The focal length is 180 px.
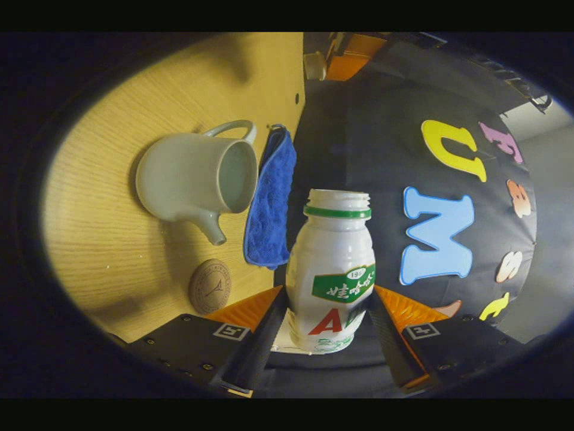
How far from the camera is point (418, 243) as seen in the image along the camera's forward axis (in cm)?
44.5

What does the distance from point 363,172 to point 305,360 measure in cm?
74.7

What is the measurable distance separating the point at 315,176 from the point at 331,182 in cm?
5.2

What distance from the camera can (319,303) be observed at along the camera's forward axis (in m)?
0.10

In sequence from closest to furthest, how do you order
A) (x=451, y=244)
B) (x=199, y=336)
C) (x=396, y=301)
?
(x=199, y=336) < (x=396, y=301) < (x=451, y=244)

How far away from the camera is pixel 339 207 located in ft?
0.32

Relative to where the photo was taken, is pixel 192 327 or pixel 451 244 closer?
pixel 192 327

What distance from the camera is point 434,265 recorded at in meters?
0.42

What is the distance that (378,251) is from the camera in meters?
0.47

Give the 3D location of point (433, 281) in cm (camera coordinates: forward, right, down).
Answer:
(42.3, 49.5, 24.9)

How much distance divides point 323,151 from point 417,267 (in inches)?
20.35

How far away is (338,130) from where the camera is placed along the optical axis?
499mm

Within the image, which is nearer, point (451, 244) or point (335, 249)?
point (335, 249)

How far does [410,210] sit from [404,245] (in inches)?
4.85

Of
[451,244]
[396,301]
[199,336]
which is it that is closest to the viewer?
[199,336]

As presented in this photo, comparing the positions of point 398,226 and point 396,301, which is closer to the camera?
point 396,301

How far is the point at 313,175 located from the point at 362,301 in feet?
1.53

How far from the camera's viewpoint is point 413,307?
0.260 feet

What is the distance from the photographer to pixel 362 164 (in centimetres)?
48.7

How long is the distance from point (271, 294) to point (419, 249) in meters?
0.53

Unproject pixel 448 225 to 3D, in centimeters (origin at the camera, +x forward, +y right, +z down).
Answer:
(41.0, 52.2, 2.3)

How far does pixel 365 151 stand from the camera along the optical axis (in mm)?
481

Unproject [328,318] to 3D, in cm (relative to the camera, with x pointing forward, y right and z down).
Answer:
(10.0, 2.5, 7.8)
